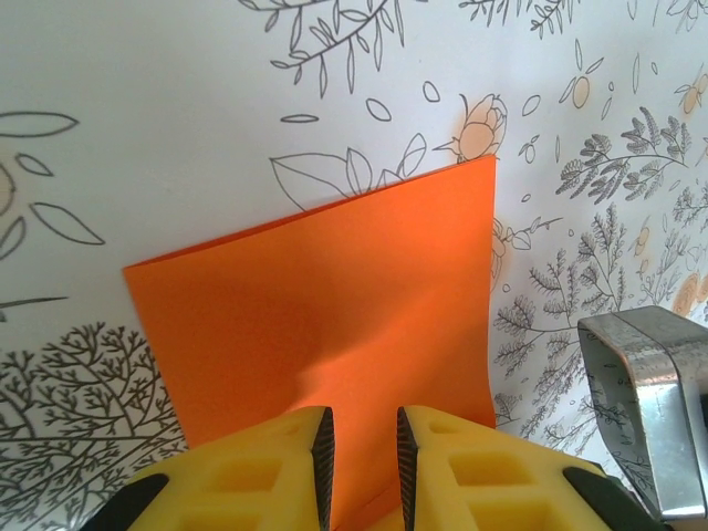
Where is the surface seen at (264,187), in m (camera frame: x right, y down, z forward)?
(-0.018, -0.015, 0.082)

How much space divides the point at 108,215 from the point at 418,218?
0.224ft

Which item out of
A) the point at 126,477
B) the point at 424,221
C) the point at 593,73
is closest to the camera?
the point at 126,477

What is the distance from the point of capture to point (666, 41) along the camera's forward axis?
155 millimetres

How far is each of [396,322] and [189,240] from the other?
0.192ft

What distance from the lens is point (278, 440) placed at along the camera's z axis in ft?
0.242

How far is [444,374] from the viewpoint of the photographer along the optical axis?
136mm

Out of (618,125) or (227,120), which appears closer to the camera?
(227,120)

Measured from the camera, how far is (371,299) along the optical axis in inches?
4.18

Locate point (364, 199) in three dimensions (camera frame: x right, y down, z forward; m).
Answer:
(0.001, -0.015, 0.096)

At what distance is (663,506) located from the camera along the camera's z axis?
0.325ft

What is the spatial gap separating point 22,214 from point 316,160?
0.049 metres

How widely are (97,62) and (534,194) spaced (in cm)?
11.9

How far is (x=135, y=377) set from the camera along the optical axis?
0.079 m

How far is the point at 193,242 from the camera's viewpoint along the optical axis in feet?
0.253

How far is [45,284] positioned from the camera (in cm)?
6.6

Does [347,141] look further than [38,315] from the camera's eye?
Yes

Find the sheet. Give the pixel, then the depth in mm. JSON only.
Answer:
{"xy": [333, 300], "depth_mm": 99}
